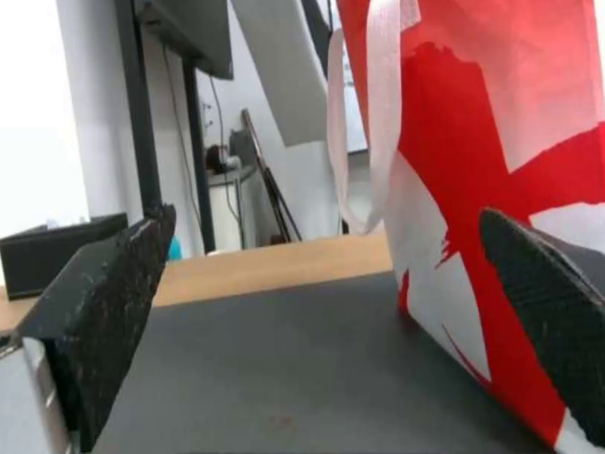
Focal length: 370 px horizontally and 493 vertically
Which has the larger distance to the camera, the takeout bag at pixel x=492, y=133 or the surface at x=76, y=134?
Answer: surface at x=76, y=134
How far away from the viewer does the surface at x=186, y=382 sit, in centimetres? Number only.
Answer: 38.5
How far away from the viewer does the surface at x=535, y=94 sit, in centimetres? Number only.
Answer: 20.1
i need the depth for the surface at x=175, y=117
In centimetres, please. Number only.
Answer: 126.6
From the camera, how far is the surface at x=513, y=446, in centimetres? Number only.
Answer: 26.4
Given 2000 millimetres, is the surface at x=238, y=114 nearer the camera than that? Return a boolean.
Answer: False
